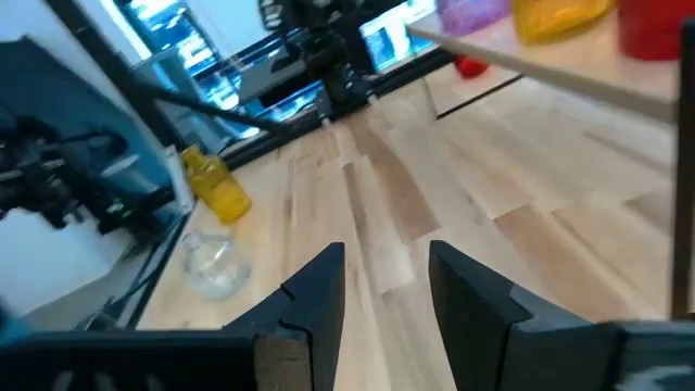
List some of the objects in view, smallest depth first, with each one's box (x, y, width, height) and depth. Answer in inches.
red object: [618, 0, 77, 60], 6.3 in
wooden shelf: [407, 12, 271, 110], 7.4 in
clear glass bottle: [182, 231, 69, 69], 16.2 in
yellow glass bottle: [182, 146, 70, 78], 21.4 in
red object: [454, 55, 35, 23], 24.5 in

